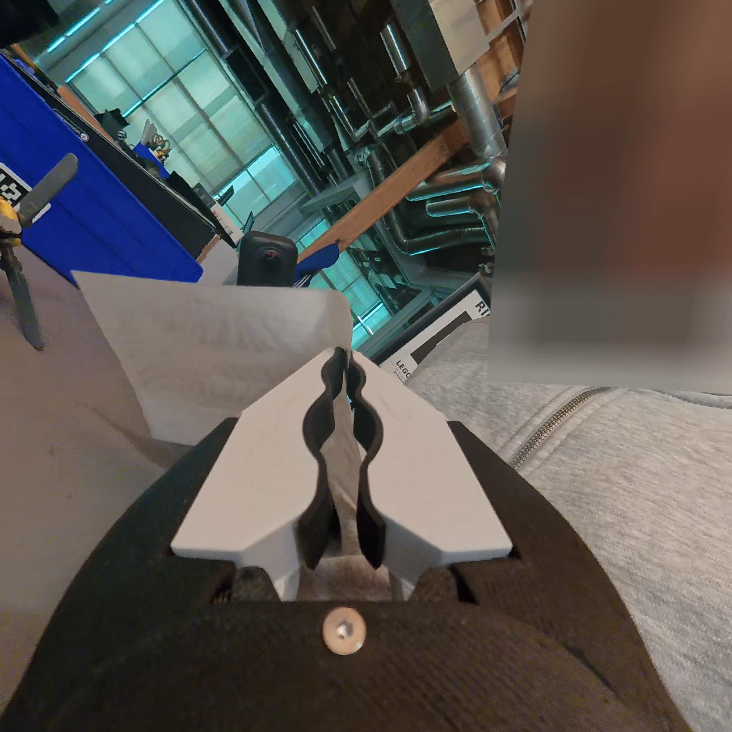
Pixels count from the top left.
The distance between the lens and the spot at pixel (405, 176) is 290.4 centimeters.
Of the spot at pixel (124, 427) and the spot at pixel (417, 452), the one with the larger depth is the spot at pixel (124, 427).
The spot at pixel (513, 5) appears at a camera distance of 264.7 centimeters.
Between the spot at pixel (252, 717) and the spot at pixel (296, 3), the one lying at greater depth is the spot at pixel (296, 3).
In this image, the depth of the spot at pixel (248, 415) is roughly 9.4 centimeters.
